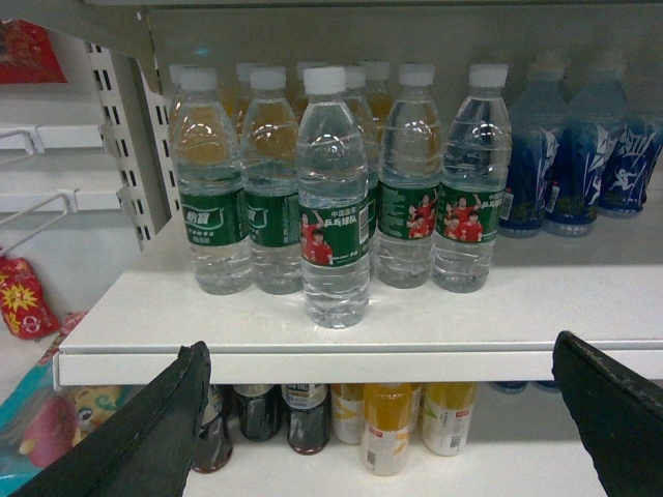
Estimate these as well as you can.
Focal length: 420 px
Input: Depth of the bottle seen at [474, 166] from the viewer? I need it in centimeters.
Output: Approximately 38.0 centimetres
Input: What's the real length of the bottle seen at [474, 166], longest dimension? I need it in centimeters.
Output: Approximately 22.1 centimetres
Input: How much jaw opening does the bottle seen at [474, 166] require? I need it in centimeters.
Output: Approximately 5.8 centimetres
